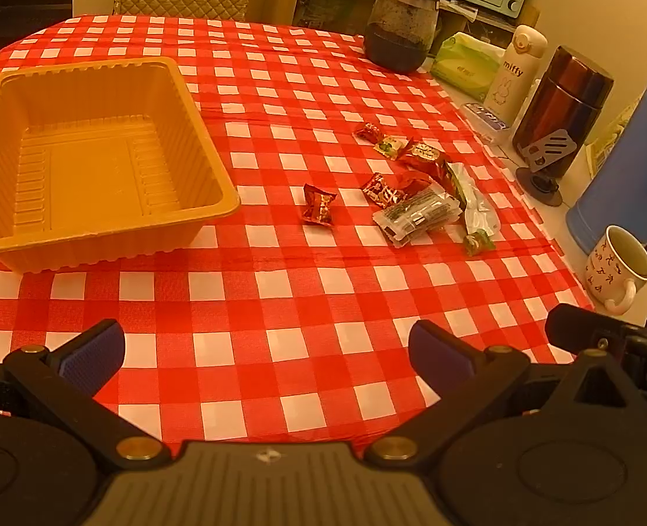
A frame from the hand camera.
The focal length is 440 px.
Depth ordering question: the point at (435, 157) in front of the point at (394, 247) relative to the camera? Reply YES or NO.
NO

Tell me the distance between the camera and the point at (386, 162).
~53.8 centimeters

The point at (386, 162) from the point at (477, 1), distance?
~119.9 centimeters

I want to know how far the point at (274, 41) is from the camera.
~72.8 centimeters

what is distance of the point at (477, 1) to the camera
~129.2 centimeters

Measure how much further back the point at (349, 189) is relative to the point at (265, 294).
~12.4 centimeters

